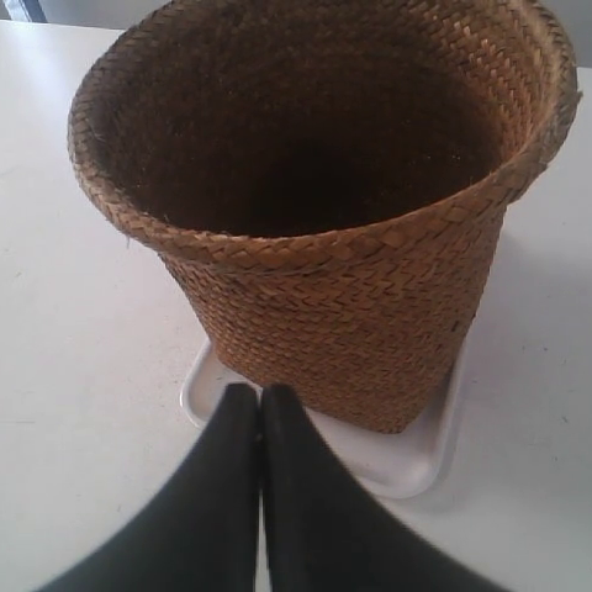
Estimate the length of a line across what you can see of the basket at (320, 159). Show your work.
Physical span: about 24.7 cm
Edge pixels: (109, 49), (496, 242)
Span in the image = sqrt((496 - 109)^2 + (242 - 49)^2) = 432 px
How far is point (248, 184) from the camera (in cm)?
49.6
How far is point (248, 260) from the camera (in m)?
0.250
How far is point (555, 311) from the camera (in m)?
0.476
